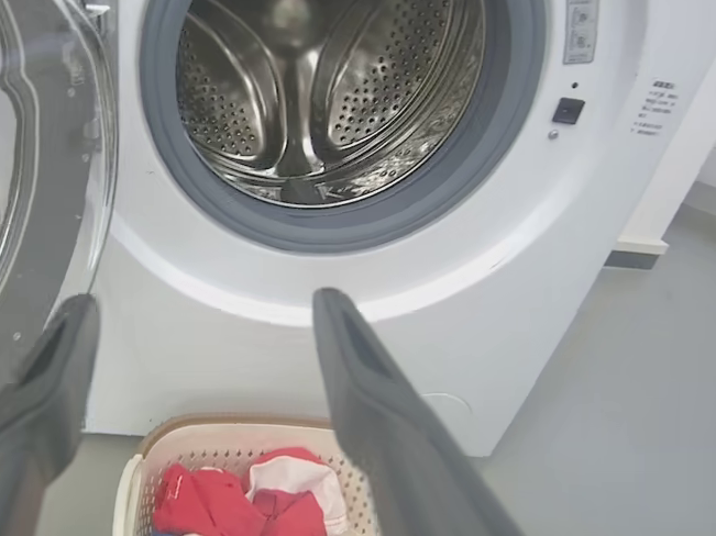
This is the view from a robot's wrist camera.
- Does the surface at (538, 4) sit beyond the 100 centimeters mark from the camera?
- no
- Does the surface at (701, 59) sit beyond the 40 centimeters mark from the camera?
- yes
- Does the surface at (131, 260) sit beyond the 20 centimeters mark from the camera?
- yes
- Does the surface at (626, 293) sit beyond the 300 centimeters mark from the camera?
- no
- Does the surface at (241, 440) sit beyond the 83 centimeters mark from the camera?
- no
